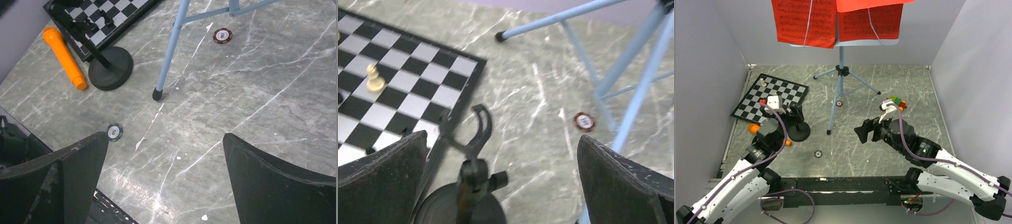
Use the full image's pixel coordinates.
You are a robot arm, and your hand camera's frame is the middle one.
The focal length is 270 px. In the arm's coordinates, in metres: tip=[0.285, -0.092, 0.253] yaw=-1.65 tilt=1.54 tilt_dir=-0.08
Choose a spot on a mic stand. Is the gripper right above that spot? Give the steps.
Mic stand: pixel (464, 205)
Going straight down, the gripper lands at: (484, 183)
Offset right in the image ≈ -0.011 m
Offset up in the image ≈ -0.002 m
Image right, in the arm's axes = (cos(yaw), sin(yaw)) = (cos(-1.65), sin(-1.65)) = (-0.079, -0.997)
Image up, in the arm's axes = (-sin(yaw), cos(yaw)) = (0.997, -0.079)
Move = offset right * image right + offset up * image up = -0.011 * (-0.079, -0.997) + (-0.002) * (0.997, -0.079) = (-0.001, 0.011) m
Goal = tip + move = (0.285, -0.092) + (-0.001, 0.011) = (0.284, -0.081) m
Length of the move = sqrt((-0.001)^2 + 0.011^2) = 0.011 m
Lined up (within 0.02 m)? 0.011 < 0.02, so yes
